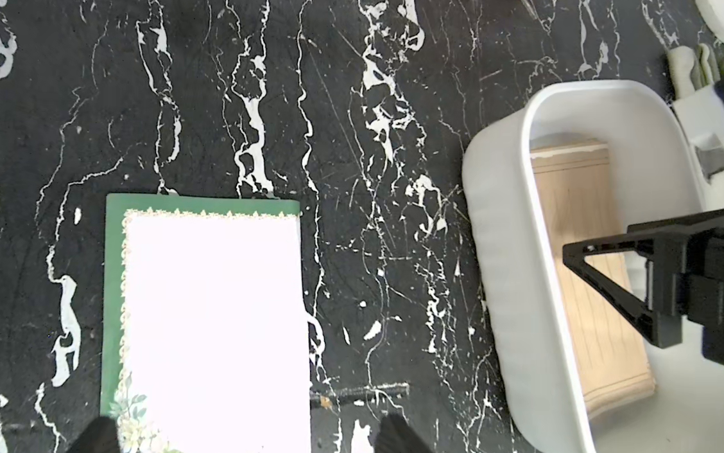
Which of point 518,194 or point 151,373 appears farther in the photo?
point 518,194

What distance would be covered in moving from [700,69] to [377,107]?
383 mm

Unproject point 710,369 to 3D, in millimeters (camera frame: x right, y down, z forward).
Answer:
(242, 94, 397)

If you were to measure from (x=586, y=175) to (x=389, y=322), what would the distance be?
0.21 metres

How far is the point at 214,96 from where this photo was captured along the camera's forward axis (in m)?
0.25

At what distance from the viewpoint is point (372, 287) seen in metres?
0.30

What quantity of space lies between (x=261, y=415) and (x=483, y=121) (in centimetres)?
26.6

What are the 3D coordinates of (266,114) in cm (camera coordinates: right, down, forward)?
(-6.3, -6.8, 27.0)

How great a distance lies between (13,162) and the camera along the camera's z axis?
7.38 inches

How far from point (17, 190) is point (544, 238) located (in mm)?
305

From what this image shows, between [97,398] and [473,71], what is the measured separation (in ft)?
1.13

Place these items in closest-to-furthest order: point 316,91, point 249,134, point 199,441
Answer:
point 199,441 < point 249,134 < point 316,91

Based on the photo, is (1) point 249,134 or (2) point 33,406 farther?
(1) point 249,134

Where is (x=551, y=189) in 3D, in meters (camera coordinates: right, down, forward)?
(0.140, -0.029, 0.383)

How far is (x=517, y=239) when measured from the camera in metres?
0.32

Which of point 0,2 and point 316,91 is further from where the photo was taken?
point 316,91

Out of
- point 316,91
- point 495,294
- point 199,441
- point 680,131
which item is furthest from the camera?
point 680,131

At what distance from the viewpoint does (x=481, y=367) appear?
344 millimetres

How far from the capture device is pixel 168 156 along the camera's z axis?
0.763 ft

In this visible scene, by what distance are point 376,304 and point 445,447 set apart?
0.329 feet

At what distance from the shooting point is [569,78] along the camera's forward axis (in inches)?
17.04

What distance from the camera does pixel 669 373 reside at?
0.41 metres

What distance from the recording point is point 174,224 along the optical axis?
0.23 meters
